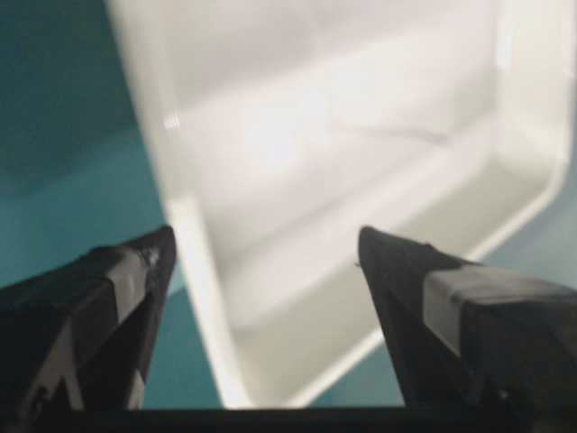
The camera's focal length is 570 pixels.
depth check: the spot at (392, 301) vs the spot at (388, 63), which is farther
A. the spot at (388, 63)
B. the spot at (392, 301)
A.
depth check: the spot at (176, 74) vs the spot at (454, 224), which is farther
A. the spot at (454, 224)
B. the spot at (176, 74)
A.
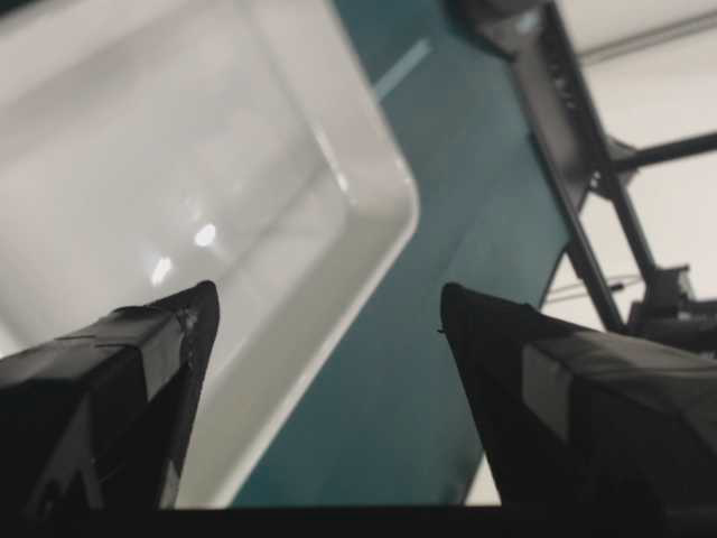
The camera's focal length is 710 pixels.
depth check: the spot at (250, 398) vs the spot at (540, 268), which is farther
A. the spot at (540, 268)
B. the spot at (250, 398)
A.
depth check: the spot at (476, 81) vs the spot at (413, 130), which is farther
A. the spot at (413, 130)
B. the spot at (476, 81)
B.
